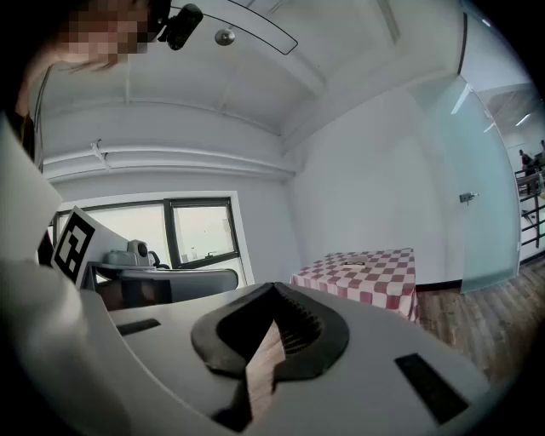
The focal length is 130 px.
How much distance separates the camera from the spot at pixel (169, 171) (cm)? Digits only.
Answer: 121.9
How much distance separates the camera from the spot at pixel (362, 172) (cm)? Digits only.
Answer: 142.3
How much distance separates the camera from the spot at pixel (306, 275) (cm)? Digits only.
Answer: 90.0
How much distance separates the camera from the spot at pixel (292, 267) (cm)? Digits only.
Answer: 217.5
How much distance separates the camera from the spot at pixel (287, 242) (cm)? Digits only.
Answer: 221.7
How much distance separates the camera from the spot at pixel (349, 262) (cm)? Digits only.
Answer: 84.3
